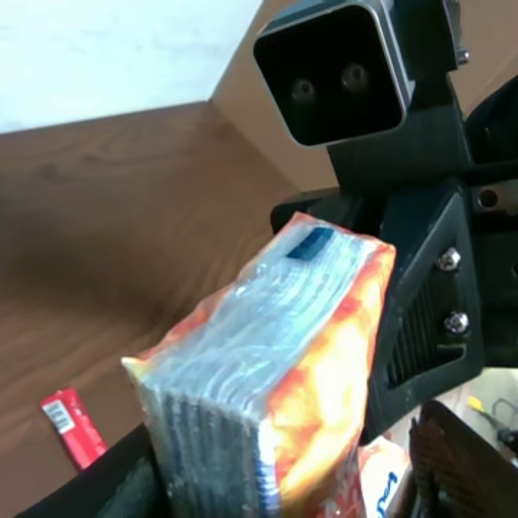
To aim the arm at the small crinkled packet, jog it 0.01 m left and 0.03 m up.
